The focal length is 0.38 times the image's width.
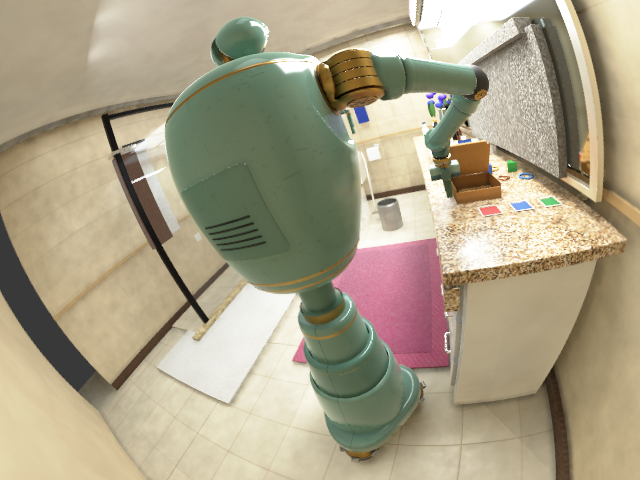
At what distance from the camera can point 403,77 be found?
0.354 metres

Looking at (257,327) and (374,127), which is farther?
(374,127)

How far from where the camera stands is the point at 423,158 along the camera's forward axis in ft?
5.185

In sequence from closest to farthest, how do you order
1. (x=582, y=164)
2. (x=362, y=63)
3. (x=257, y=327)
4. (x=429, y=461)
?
(x=362, y=63) < (x=582, y=164) < (x=429, y=461) < (x=257, y=327)

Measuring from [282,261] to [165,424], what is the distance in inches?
73.15

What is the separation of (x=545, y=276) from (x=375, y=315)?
4.164 ft

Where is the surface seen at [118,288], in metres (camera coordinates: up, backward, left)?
(-0.505, -1.894, 2.098)

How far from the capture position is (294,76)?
0.321m

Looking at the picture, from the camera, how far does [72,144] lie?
4.699 feet

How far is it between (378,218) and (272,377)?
7.851 ft

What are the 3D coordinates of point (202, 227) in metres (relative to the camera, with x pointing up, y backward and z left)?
(0.024, -0.426, 0.223)

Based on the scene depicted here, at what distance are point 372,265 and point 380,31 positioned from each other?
332.3 cm

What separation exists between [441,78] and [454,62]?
1704 mm

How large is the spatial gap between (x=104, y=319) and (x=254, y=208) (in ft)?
8.484

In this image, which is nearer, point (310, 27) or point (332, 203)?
point (332, 203)

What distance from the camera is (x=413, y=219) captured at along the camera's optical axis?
2808 mm

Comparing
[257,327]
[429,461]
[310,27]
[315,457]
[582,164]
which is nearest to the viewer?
[582,164]

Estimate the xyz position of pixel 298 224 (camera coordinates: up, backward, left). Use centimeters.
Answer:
(2.5, -38.9, 3.4)

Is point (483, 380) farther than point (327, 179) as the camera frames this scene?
Yes

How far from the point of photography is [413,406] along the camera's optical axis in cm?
79.6

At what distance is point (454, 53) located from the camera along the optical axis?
1.275 metres

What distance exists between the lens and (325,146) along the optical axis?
1.192 ft

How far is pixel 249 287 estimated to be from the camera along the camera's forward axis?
262.1cm
